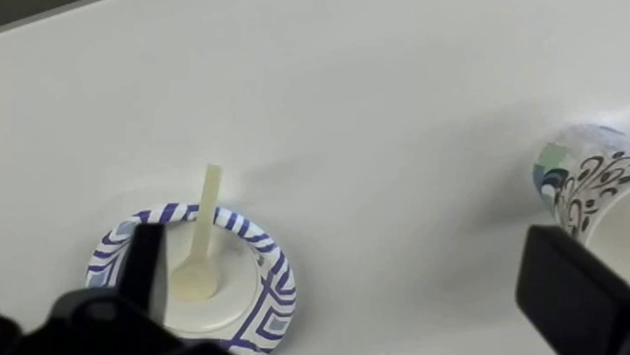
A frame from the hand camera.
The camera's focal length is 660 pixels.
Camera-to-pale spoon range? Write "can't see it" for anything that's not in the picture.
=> about 0.464 m
